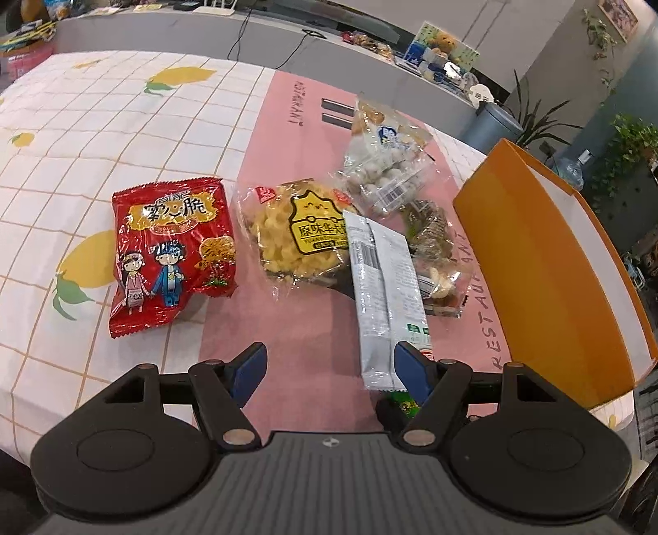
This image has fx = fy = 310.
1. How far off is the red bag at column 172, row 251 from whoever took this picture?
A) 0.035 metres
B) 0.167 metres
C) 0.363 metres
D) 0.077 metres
B) 0.167 metres
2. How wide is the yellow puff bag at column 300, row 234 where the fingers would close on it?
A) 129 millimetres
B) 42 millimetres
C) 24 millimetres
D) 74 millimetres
D) 74 millimetres
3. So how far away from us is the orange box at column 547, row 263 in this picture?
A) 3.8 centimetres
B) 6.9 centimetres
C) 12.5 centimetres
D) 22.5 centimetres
D) 22.5 centimetres
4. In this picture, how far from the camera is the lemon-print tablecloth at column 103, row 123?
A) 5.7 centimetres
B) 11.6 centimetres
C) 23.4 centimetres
C) 23.4 centimetres
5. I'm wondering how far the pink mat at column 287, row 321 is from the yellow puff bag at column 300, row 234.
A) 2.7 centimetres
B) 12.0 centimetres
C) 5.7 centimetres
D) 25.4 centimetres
C) 5.7 centimetres
